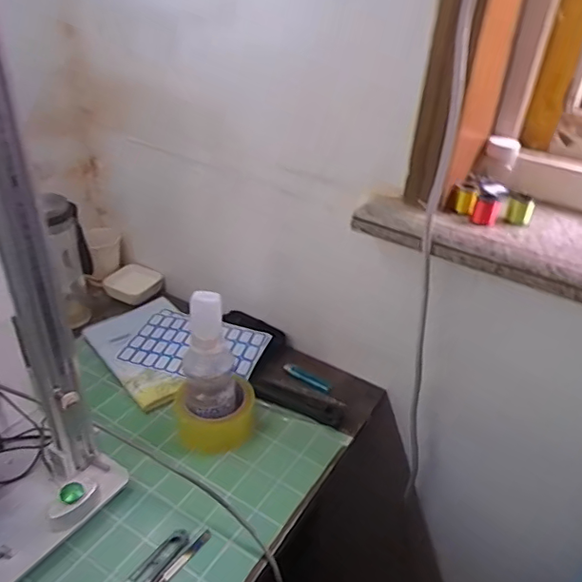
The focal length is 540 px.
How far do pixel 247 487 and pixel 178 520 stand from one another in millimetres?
87

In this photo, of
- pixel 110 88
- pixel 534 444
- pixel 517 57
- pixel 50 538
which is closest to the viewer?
pixel 50 538

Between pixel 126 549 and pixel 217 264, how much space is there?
1.639 feet

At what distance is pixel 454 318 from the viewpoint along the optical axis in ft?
2.28

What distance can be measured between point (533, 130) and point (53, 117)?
649mm

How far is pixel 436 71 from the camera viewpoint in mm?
549

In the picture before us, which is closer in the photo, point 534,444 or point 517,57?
point 517,57

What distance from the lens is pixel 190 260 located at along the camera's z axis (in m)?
0.97

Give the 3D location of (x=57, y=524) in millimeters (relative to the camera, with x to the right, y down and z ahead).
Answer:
(-237, 237, 547)

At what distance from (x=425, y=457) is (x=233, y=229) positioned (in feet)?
1.54

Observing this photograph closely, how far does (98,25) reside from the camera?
800mm

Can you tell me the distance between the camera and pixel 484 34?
1.716ft

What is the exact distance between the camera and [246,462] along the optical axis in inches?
26.08

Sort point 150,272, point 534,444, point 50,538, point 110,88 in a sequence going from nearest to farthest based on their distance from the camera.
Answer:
point 50,538
point 534,444
point 110,88
point 150,272

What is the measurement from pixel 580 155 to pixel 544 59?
12.7 cm

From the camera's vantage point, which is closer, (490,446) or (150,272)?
(490,446)

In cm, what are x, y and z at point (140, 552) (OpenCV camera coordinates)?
(-15.8, 27.4, 56.2)

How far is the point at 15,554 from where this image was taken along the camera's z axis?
1.740ft

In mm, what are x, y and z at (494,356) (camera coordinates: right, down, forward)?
(267, 86, 702)

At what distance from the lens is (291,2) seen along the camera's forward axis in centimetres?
76.6

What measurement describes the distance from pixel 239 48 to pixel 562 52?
432mm

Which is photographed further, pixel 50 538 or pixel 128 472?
pixel 128 472

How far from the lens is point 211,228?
0.91m
